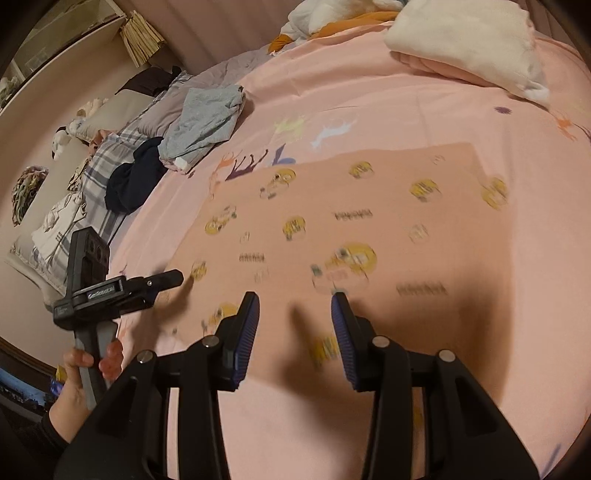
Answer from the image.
Range to the dark navy garment at pixel (x=129, y=181) in millimeters? 532
Range to the surface at (x=303, y=109) in millimeters? 362
Range to the surface at (x=233, y=399) in millimeters? 152
Range to the surface at (x=328, y=251) in millimeters? 188
Range to the surface at (x=306, y=370) in millimeters? 143
Range to the surface at (x=321, y=423) in millimeters? 117
Does the gap between the lens and the surface at (x=206, y=216) exceed 200 mm? Write 1 for yes and 0 for no. 1
If you measured straight from the surface at (x=294, y=170) to the dark navy garment at pixel (x=129, y=181) with a ruler, what would you get in millimeters? 573
